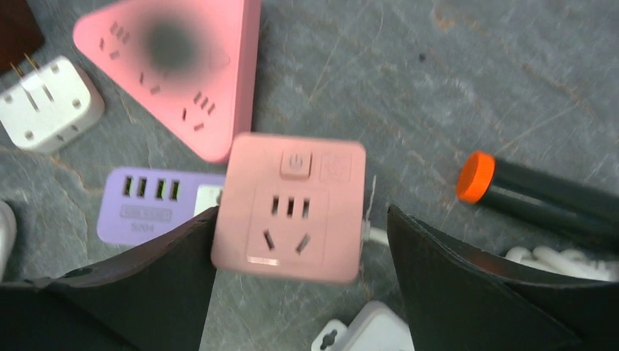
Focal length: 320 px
Is the orange cap near 476,175 to the gripper's left or to its right? Return JSON.
Answer: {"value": "right"}
Is the purple power strip near 149,195 to the gripper's left or to its right? Return JSON.
Answer: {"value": "left"}
Would moving the gripper 1 cm in its pointing direction leave it still before the purple power strip near 149,195? Return JSON.
Answer: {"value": true}
Find: distance between gripper tips and the pink cube socket adapter near 290,208. Report lengths in centimetres. A rough figure will do. Return JSON.
Answer: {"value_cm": 2}
What's the forward offset of the orange cap near 476,175 from the fingertips along the tool axis, in centimetres? A rough figure will do. Return JSON.
Answer: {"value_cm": 4}
